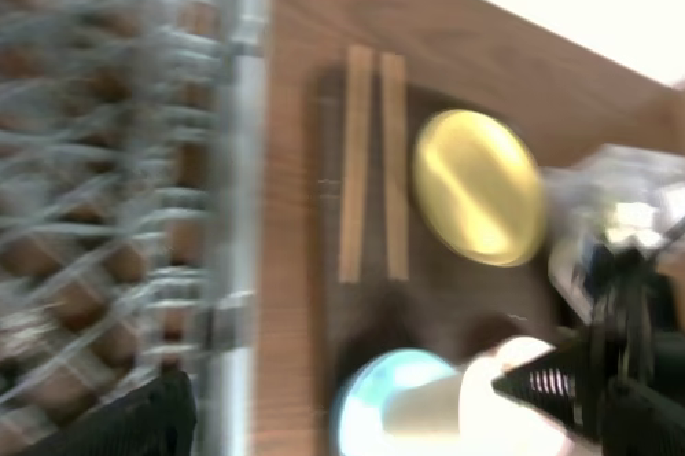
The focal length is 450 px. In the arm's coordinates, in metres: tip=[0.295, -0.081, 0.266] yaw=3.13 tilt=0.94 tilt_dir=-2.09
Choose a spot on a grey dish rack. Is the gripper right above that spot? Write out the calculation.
Grey dish rack: pixel (110, 78)
Going straight down, the gripper lands at: (178, 388)
Error right in the picture ~ -0.082 m
Error up in the picture ~ 0.214 m
Picture right, in the arm's axes = (cos(yaw), sin(yaw)) = (cos(3.13), sin(3.13)) = (-1.000, 0.012)
Picture up, in the arm's axes = (-sin(yaw), cos(yaw)) = (-0.012, -1.000)
Move = error right * picture right + error up * picture up = -0.082 * (-1.000, 0.012) + 0.214 * (-0.012, -1.000) = (0.079, -0.215) m
Target = tip + move = (0.295, -0.081) + (0.079, -0.215) = (0.374, -0.296) m
Distance to move = sqrt(0.079**2 + (-0.215)**2) = 0.229 m
Lined up (within 0.02 m)? 0.229 >= 0.02, so no
